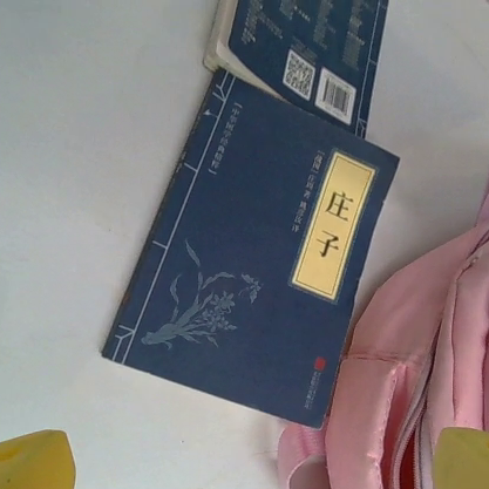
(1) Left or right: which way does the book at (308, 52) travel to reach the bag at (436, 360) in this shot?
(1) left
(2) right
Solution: (2) right
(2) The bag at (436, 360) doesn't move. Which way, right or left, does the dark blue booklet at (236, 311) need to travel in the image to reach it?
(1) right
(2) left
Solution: (1) right
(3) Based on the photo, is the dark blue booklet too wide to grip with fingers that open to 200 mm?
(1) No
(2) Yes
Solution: (1) No
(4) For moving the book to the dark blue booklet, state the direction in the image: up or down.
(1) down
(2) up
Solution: (1) down
